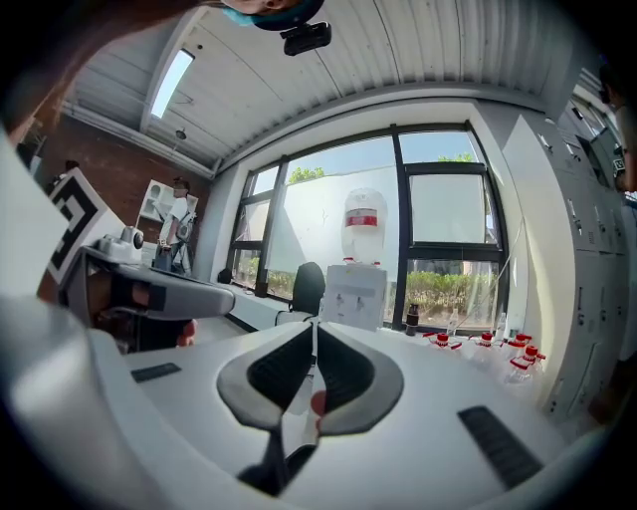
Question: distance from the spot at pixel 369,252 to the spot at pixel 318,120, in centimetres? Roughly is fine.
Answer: Roughly 189 centimetres

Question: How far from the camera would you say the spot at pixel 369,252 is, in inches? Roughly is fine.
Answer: Roughly 32 inches

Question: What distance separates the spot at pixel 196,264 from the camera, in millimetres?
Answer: Roughly 2572 millimetres

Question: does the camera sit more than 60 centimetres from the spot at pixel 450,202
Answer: Yes

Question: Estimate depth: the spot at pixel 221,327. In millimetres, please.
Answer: Roughly 1447 millimetres

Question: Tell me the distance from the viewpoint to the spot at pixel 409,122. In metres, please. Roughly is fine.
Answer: Roughly 1.26 metres

